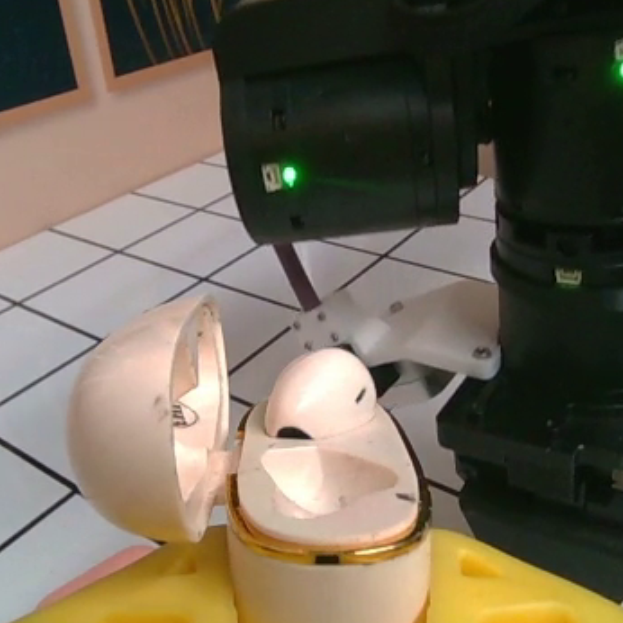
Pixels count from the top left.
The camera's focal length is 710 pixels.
Prompt: If a gripper meant to grasp the rightmost of the lid or the earbud seen at 325,391 in the image slipped onto the other one, which did it end up grasping?
Response: The lid.

Prompt: Which direction, right or left, would a camera pan that heads away from the lid?
Response: Right.

